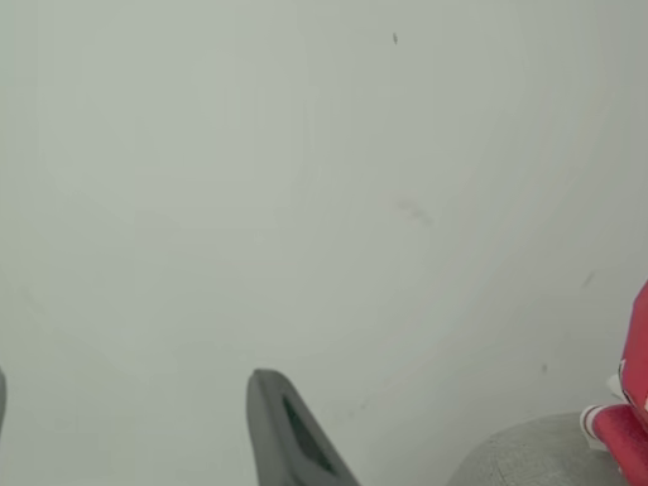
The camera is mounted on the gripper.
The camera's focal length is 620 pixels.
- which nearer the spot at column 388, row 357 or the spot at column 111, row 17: The spot at column 111, row 17
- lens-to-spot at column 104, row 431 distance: 69.9 cm
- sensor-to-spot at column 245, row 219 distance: 64.8 cm
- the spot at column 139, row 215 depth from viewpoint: 63.9 cm
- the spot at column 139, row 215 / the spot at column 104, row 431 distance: 27.6 cm
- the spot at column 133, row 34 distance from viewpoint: 59.8 cm
